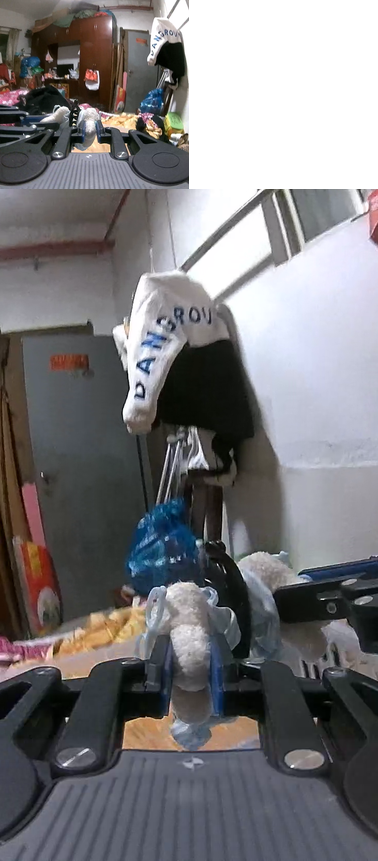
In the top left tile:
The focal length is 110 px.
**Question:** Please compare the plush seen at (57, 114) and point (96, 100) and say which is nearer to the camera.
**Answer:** the plush seen at (57, 114)

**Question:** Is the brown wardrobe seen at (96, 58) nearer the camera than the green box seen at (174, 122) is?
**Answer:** no

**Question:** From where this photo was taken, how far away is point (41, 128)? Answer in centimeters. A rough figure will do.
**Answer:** approximately 13 centimeters

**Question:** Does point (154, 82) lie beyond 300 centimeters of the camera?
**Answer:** no

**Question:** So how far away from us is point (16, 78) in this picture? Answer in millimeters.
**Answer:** approximately 2768 millimeters

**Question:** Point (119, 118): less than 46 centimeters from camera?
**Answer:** no

